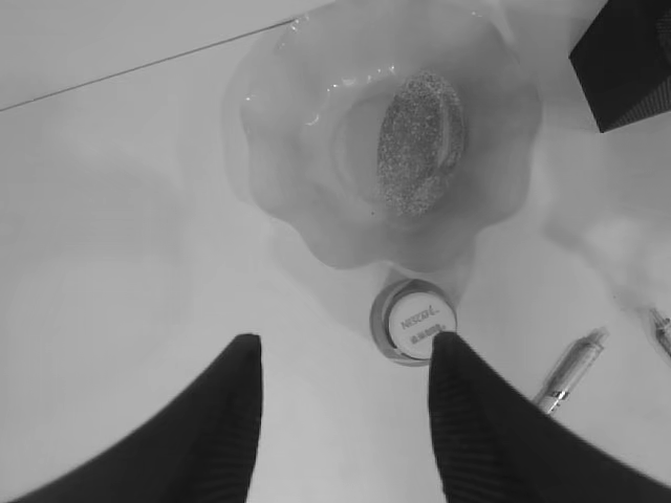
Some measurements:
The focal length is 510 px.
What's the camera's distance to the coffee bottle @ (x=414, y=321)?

approximately 24.8cm

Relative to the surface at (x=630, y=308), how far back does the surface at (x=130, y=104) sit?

approximately 6.0cm

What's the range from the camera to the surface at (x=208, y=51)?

approximately 45.8cm

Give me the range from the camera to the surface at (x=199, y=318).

approximately 42.4cm

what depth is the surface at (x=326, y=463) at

approximately 39.9cm

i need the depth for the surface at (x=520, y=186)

approximately 37.0cm

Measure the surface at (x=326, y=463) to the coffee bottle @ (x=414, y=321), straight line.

approximately 20.7cm

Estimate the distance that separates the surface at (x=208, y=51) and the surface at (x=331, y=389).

approximately 30.8cm

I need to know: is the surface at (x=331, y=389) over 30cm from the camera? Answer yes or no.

yes

